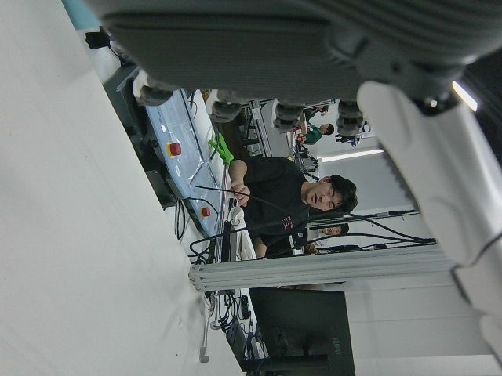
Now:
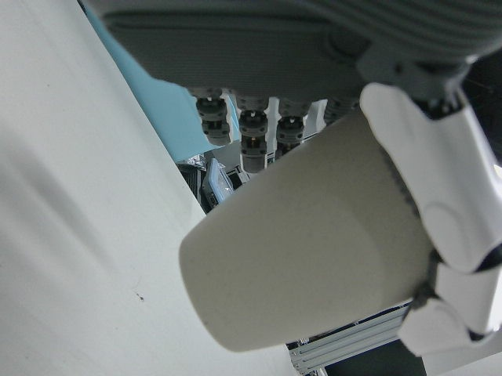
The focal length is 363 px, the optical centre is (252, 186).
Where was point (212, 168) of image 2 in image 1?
hidden
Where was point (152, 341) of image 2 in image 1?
out of view
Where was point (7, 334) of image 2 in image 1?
out of view
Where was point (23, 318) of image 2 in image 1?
out of view
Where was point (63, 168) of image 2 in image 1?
out of view
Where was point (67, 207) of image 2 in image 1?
out of view
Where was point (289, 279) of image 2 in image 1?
out of view
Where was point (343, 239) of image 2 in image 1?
out of view
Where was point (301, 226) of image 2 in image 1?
out of view
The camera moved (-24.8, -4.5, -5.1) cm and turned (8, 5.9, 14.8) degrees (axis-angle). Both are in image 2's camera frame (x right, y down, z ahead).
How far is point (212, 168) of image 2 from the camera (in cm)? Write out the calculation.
Same point in image 1: hidden, so can't triangulate
Depth ≈ 86.8 cm
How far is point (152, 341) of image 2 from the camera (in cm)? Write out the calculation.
Same point in image 1: out of view, so can't triangulate
Depth ≈ 31.3 cm
